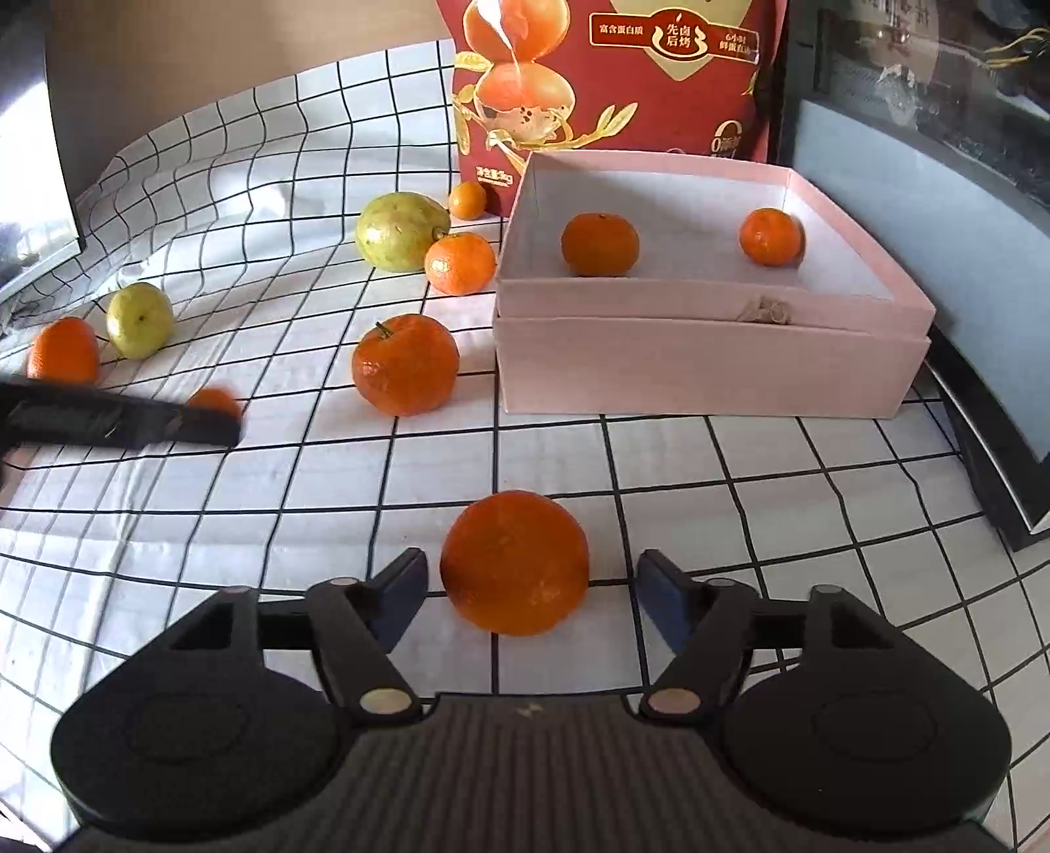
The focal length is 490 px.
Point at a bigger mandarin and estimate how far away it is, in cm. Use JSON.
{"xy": [516, 563], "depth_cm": 11.7}
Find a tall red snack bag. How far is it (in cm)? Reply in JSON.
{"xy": [552, 75], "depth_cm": 27.1}
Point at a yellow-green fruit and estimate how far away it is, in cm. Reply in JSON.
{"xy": [399, 226], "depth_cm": 28.0}
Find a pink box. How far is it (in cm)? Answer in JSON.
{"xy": [657, 338], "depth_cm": 18.3}
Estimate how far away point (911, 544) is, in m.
0.156
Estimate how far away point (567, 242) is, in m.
0.279
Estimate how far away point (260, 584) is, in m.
0.168
